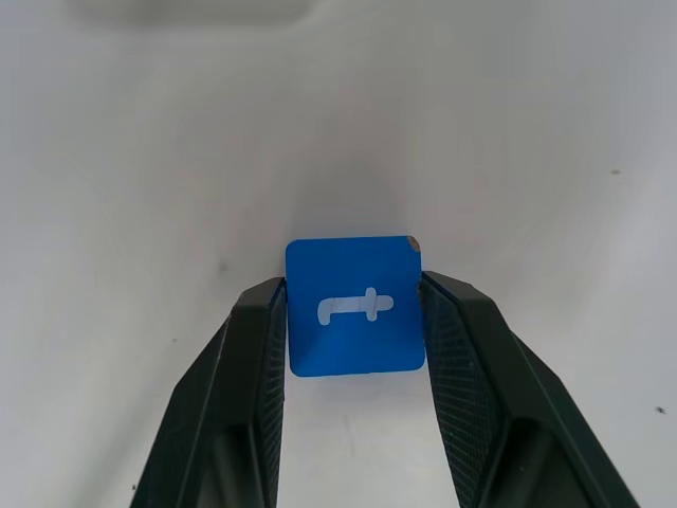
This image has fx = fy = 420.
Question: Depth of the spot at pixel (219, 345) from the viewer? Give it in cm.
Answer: 7.0 centimeters

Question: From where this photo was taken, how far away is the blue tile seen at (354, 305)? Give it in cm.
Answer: 9.5 centimeters

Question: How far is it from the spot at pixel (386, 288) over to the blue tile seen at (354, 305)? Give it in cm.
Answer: 0.8 centimeters

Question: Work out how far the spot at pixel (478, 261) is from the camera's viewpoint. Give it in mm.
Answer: 111 millimeters

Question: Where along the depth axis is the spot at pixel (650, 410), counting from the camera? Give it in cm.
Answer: 11.4 centimeters

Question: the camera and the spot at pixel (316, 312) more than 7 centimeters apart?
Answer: yes

